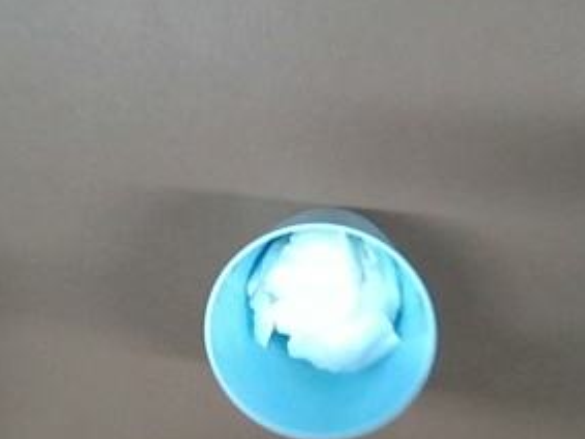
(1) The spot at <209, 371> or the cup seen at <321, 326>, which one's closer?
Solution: The cup seen at <321, 326> is nearer the lens.
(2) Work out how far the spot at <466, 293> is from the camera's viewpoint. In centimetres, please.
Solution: 34.2 cm.
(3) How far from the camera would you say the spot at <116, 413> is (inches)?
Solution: 14.4 in.
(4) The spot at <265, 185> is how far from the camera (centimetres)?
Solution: Close to 34.0 cm.
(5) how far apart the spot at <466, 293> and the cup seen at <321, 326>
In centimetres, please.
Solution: ~7.3 cm
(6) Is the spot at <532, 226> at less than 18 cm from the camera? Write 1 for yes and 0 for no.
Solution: 0
